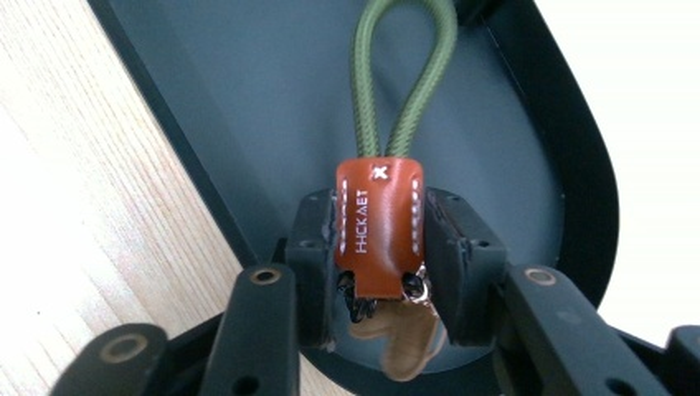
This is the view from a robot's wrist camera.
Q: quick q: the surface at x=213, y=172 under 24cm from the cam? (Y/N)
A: Y
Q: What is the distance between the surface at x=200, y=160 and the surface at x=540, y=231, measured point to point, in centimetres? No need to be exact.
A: 16
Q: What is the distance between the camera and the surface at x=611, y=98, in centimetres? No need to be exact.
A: 19
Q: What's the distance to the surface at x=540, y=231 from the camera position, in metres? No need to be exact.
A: 0.17
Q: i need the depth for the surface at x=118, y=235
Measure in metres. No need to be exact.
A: 0.15
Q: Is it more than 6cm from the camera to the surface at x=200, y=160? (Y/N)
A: Y
